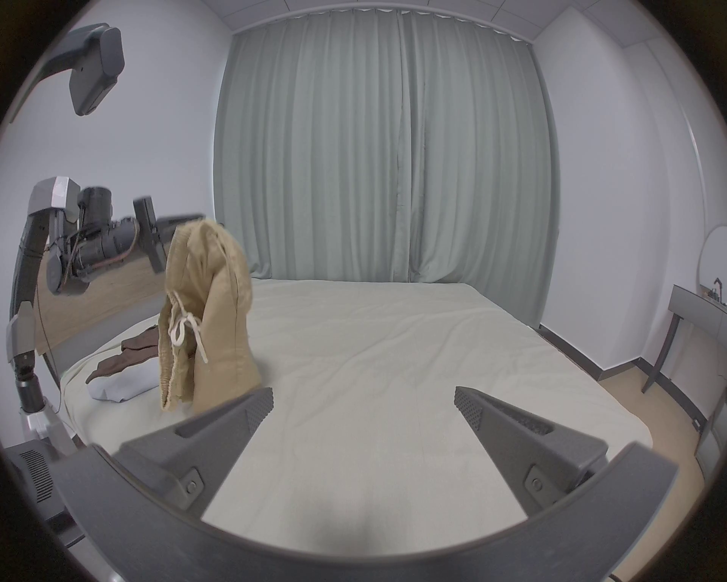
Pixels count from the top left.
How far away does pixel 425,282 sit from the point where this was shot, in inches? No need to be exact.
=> It's roughly 56 in from the lens.
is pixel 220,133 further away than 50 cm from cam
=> Yes.
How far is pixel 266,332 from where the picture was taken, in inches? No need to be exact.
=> It's roughly 28 in from the lens.
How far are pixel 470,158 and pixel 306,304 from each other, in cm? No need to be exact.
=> Best guess: 145 cm.
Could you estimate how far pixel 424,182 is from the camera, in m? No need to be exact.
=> Somewhere near 1.25 m.
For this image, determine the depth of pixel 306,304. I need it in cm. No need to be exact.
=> About 100 cm from the camera.
